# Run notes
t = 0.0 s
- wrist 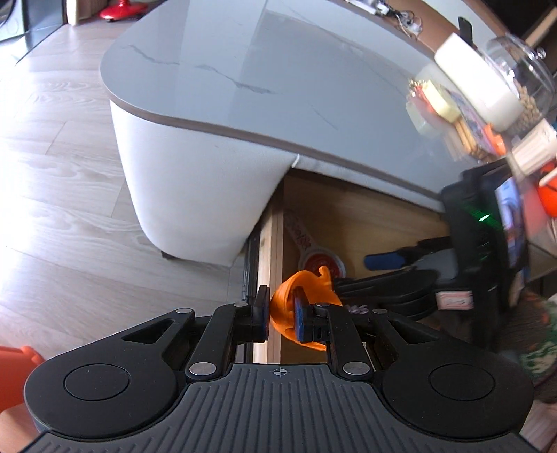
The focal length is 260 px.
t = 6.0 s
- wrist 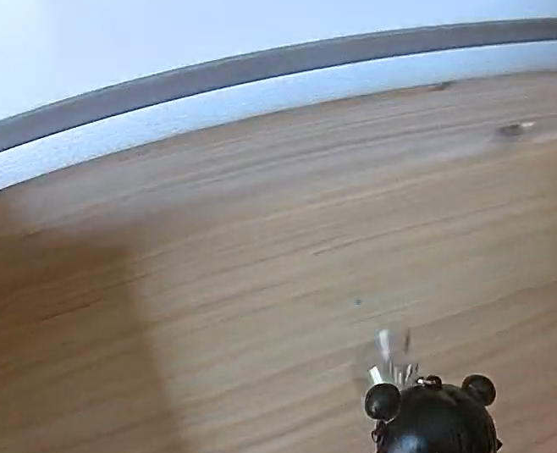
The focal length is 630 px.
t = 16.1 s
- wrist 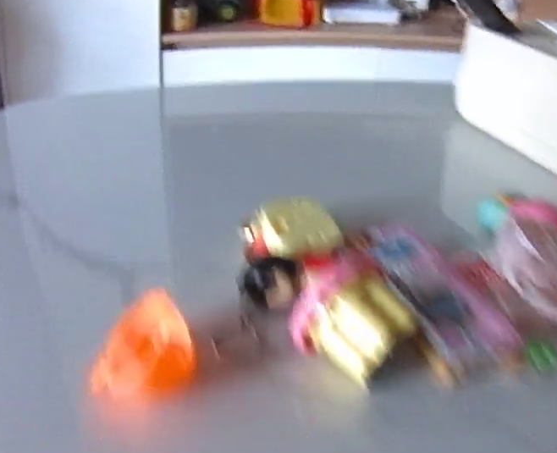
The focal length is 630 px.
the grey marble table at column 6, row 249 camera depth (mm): 396
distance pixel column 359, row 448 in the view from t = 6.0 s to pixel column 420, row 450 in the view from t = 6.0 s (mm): 128
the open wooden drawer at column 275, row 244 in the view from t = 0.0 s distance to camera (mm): 247
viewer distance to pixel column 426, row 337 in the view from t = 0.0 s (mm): 73
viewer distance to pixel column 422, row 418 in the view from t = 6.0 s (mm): 119
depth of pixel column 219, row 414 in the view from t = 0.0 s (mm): 44
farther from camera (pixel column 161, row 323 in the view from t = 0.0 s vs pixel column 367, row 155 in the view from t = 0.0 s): pixel column 367, row 155 in the view from t = 0.0 s
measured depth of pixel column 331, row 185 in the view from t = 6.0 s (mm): 275
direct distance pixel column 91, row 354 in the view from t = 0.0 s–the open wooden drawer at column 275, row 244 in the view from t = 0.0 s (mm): 201
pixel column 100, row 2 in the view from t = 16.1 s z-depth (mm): 1462
